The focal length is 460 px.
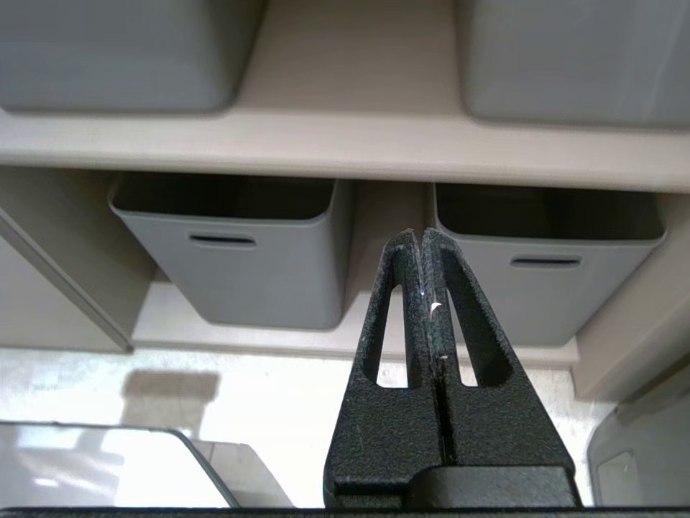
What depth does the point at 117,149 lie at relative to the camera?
422 millimetres

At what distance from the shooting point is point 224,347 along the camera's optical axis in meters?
0.763

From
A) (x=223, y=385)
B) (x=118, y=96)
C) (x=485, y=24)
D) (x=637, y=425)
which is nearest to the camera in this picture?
(x=485, y=24)

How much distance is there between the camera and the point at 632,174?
1.228ft

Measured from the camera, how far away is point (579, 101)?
0.372 m

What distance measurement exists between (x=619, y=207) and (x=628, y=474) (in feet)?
1.066

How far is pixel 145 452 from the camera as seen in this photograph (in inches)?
18.28

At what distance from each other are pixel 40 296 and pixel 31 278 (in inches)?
1.99

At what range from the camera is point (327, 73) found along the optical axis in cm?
46.9

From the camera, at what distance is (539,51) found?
13.39 inches

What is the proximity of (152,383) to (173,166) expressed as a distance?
45.5 centimetres

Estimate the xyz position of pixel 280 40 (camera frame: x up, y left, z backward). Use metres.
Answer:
(0.235, 0.068, -0.504)

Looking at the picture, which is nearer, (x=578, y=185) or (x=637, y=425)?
(x=578, y=185)

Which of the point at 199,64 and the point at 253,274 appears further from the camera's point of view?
the point at 253,274

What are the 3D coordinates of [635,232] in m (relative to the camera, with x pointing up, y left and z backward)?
(0.031, -0.332, -0.506)

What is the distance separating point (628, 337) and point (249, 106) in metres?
0.515

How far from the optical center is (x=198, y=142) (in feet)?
1.381

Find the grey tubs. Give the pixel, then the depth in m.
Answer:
(229, 252), 0.559 m
